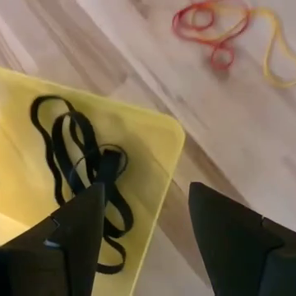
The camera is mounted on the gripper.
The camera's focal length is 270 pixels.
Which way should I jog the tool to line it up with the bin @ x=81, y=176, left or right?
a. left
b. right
a
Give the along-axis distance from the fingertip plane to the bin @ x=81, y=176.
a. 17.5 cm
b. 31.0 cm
a
